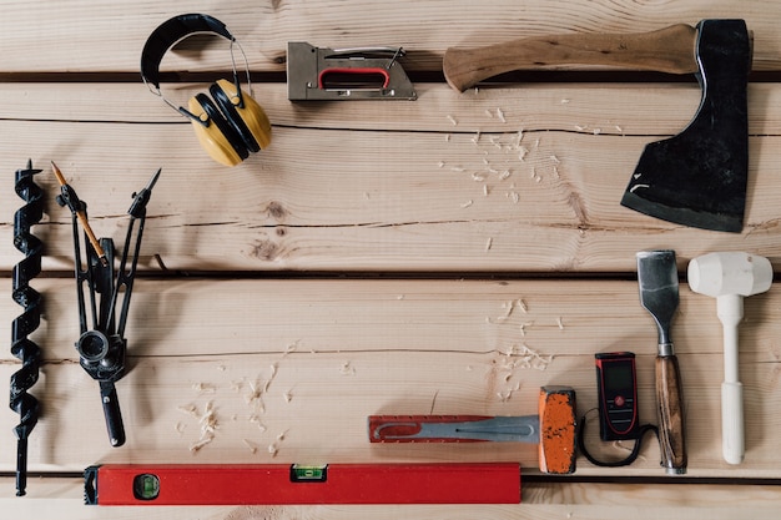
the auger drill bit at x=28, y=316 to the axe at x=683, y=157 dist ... 0.8 metres.
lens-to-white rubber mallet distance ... 1.2 metres.
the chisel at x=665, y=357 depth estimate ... 1.2 metres.
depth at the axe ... 1.3 metres.
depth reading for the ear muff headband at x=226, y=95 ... 1.2 metres.
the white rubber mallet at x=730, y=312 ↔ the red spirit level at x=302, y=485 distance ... 0.6 metres.
